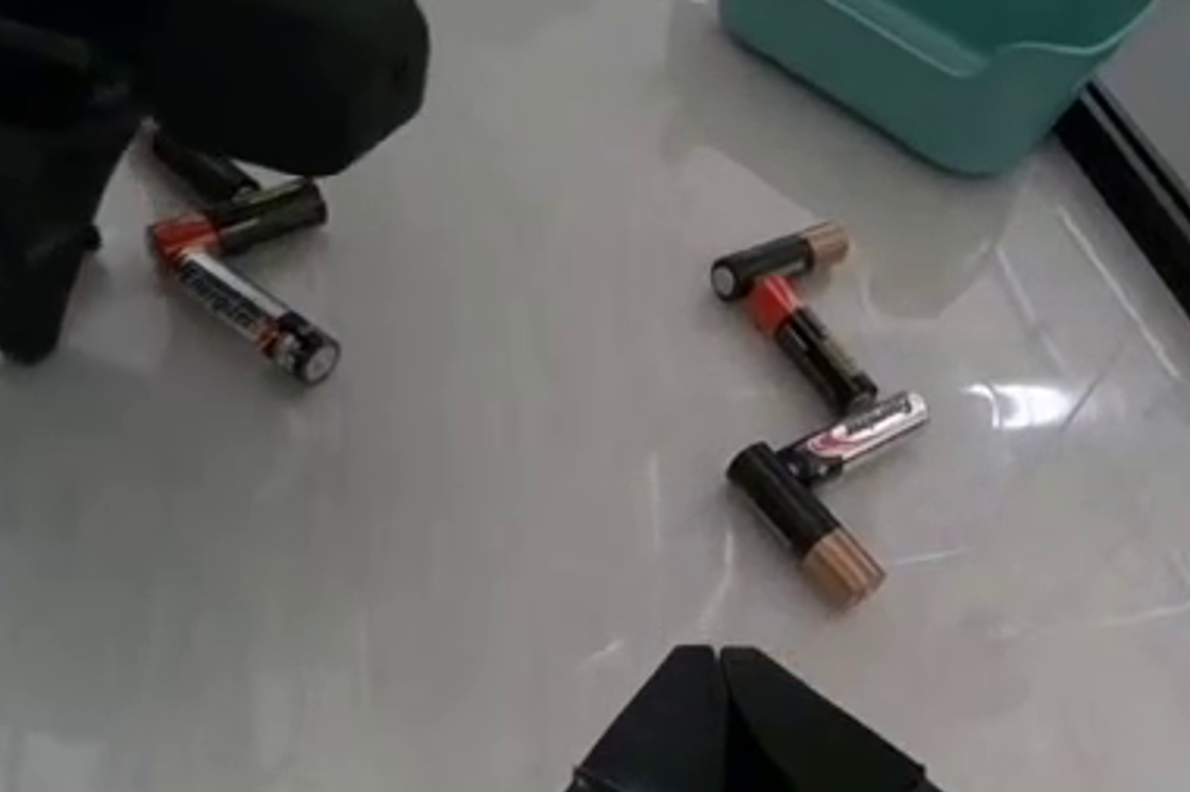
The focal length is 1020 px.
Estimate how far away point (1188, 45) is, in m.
2.462
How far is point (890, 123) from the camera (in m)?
0.382
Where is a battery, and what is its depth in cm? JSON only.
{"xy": [245, 308], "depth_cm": 26.1}
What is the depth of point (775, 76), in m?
0.401
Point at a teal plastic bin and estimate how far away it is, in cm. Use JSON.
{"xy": [950, 79], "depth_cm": 35.6}
